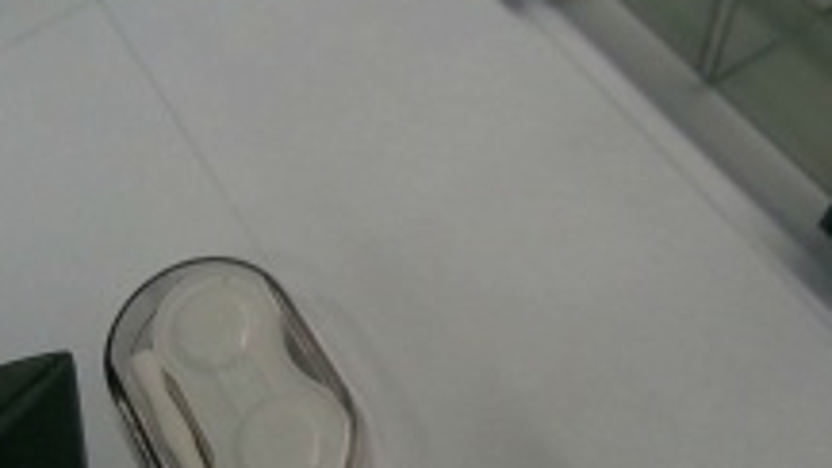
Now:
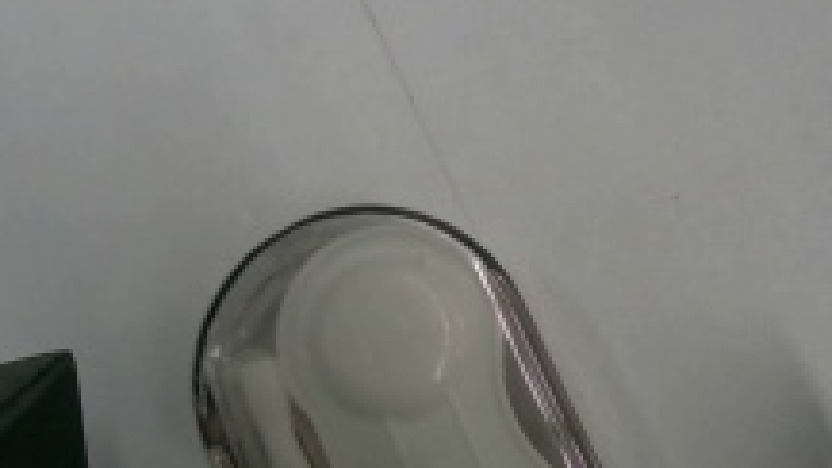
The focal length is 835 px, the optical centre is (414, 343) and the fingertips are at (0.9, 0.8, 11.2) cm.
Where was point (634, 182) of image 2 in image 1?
[368, 234]
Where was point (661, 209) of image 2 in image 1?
[385, 246]
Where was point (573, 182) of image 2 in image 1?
[333, 240]
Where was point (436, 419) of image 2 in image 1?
[244, 366]
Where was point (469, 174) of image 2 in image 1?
[271, 244]
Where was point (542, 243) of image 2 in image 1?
[317, 277]
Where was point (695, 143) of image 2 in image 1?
[403, 208]
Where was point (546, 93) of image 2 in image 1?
[313, 193]
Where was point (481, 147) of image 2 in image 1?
[277, 229]
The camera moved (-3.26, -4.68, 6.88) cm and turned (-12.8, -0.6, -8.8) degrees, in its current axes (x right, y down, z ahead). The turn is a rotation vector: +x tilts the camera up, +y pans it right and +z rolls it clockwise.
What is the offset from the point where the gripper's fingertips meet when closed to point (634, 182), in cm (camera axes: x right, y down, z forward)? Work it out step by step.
Match in image 1: (368, 234)
Lens distortion: small
Corrected for the turn = (368, 234) rotated by (12.8, 0.6, 8.8) degrees = (407, 30)
Shift in x = 407 − 634 = -227 px
Pixels from centre = 407 − 414 = -7 px
Depth = (focal length × move right − pixels from centre × move ahead) / shift = (835 × (-3.26) − (-7) × 6.88) / (-227) = (-2722.1 − (-48.16)) / (-227) = -2673.94 / (-227) = 11.8 cm
Right of the camera = (x − centre x) × depth / focal length = (634 − 414) × 11.8 / 835 = 3.1 cm
Down from the camera = (y − centre y) × depth / focal length = (182 − 343) × 11.8 / 835 = -2.3 cm
From the fingertips = (right, down, depth) − fingertips = (3.1, -2.3, 11.8) − (0.9, 0.8, 11.2) = (2.2, -3.1, 0.6) cm
Between the fingers? no
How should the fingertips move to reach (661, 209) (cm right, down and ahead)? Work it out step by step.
Match in image 1: (385, 246)
Lens distortion: small
Corrected for the turn = (385, 246) rotated by (12.8, 0.6, 8.8) degrees = (423, 46)
Shift in x = 423 − 661 = -238 px
Pixels from centre = 423 − 414 = 9 px
Depth = (focal length × move right − pixels from centre × move ahead) / shift = (835 × (-3.26) − 9 × 6.88) / (-238) = (-2722.1 − 61.92) / (-238) = -2784.02 / (-238) = 11.7 cm
Right of the camera = (x − centre x) × depth / focal length = (661 − 414) × 11.7 / 835 = 3.5 cm
Down from the camera = (y − centre y) × depth / focal length = (209 − 343) × 11.7 / 835 = -1.9 cm
From the fingertips = (right, down, depth) − fingertips = (3.5, -1.9, 11.7) − (0.9, 0.8, 11.2) = (2.6, -2.7, 0.5) cm
Between the fingers? no
